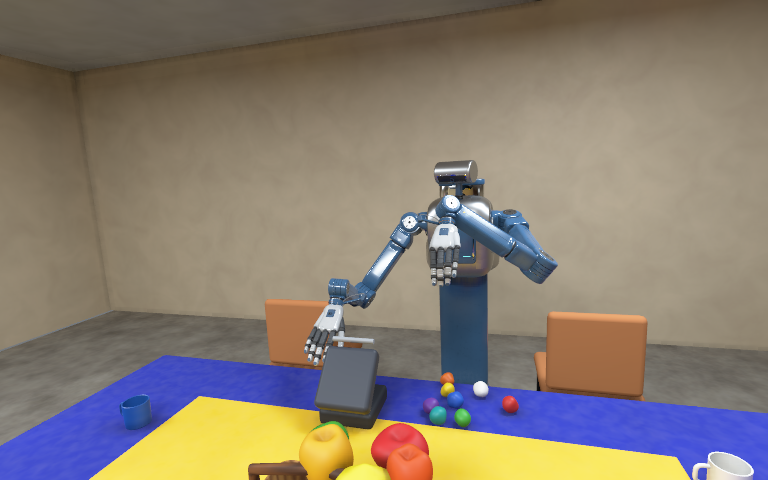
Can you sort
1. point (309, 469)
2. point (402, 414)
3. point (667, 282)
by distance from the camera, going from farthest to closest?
point (667, 282)
point (402, 414)
point (309, 469)

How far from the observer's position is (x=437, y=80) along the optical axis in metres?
3.734

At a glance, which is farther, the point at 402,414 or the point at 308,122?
the point at 308,122

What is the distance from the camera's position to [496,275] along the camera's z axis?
3883 mm

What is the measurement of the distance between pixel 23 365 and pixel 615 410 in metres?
4.865

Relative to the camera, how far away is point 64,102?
186.96 inches

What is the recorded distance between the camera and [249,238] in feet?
14.979

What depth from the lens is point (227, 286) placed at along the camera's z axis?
475.7 cm

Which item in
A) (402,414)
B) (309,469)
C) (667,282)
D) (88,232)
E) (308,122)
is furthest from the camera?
(88,232)

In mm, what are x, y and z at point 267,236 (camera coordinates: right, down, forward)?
(-1326, -40, 4498)

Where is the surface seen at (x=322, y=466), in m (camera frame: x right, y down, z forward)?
(-0.126, 0.465, 0.812)

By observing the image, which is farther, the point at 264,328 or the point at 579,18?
the point at 264,328

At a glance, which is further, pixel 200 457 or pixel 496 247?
pixel 496 247

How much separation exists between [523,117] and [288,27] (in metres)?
2.360

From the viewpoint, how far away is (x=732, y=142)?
320.5 cm

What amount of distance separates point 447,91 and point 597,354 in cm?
269.9

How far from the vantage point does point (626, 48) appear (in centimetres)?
329.4

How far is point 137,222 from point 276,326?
363.3cm

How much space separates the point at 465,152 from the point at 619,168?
133.4 cm

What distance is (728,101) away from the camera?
3169 millimetres

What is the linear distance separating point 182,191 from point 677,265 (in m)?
5.181

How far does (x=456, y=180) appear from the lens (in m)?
1.986

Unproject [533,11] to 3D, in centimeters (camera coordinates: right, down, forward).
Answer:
(129.7, -198.3, 343.0)
